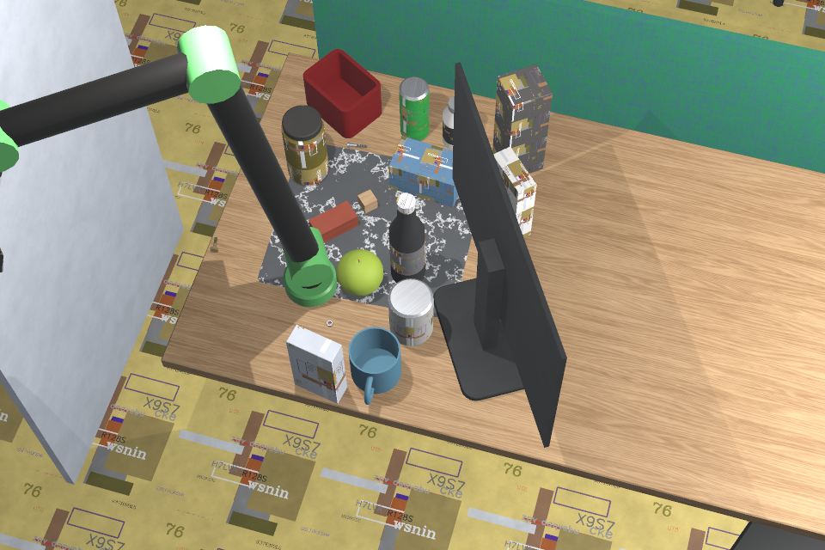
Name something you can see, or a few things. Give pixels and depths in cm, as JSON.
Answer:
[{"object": "box", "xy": [317, 363], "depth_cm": 215.9}, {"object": "bottle", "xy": [406, 241], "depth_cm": 224.5}]

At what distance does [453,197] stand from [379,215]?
0.448ft

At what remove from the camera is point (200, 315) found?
235.0 cm

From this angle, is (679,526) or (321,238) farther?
(679,526)

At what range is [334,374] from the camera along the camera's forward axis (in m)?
2.172

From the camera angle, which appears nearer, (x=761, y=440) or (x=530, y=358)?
(x=530, y=358)

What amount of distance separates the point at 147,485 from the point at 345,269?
3.396ft

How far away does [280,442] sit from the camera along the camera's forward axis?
3.136m

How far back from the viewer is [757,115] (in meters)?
2.653

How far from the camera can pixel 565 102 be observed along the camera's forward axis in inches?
109.83

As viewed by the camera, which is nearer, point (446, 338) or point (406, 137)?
point (446, 338)

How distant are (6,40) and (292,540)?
1296 millimetres

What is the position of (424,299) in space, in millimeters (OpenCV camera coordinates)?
(19, 40, 2236)

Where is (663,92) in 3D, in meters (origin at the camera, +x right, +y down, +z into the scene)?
(0.490, -0.356, 2.673)

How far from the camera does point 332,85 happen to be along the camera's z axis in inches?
101.56

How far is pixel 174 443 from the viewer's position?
3138 millimetres

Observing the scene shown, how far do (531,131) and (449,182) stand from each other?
0.166m

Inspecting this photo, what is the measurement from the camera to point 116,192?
2.913 metres
